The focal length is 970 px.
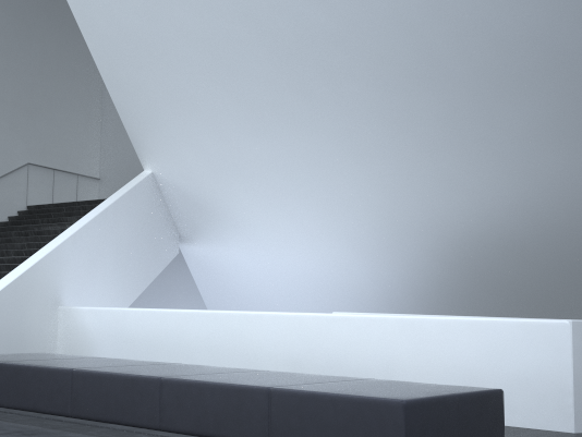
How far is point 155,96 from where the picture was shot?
16.3 meters

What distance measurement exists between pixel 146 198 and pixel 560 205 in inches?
333

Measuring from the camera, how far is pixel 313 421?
23.1 ft

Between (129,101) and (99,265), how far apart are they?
3.00 m

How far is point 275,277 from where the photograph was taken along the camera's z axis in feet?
62.5

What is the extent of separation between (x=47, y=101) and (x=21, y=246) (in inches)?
246

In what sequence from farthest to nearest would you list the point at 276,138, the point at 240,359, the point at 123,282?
1. the point at 123,282
2. the point at 276,138
3. the point at 240,359

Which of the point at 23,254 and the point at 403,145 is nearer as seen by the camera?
the point at 403,145

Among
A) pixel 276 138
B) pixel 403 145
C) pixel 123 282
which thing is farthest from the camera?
pixel 123 282

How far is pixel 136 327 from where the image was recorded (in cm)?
1362

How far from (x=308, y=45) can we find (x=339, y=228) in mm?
4123

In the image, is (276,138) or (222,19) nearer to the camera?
(222,19)

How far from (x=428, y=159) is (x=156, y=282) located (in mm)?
13745

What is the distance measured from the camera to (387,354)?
11086 millimetres

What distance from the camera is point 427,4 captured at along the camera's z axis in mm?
11134

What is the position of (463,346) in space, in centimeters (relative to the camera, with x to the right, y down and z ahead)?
(182, 135, 1053)

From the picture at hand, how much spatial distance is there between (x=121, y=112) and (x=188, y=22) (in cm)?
389

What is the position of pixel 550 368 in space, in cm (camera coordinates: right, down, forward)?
(256, 149, 994)

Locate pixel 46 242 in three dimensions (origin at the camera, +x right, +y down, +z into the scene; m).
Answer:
(-5.05, 0.50, 19.62)

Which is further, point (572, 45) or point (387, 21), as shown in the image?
point (387, 21)

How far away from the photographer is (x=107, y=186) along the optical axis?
89.3 ft

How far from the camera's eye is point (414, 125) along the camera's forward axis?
1295cm

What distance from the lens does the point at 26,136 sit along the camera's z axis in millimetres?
24281
